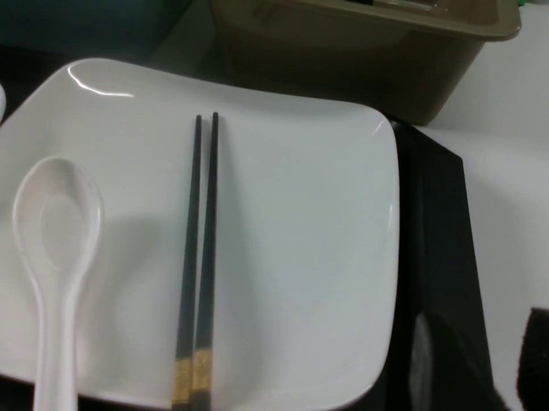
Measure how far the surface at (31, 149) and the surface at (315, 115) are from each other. 18.2 centimeters
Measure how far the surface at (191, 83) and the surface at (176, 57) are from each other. 8.3 centimeters
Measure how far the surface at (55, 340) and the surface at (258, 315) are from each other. 8.8 centimeters
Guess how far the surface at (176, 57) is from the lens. 44.9 centimeters
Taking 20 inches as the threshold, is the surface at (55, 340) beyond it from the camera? no
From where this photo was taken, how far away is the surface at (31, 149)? 32.5 centimeters
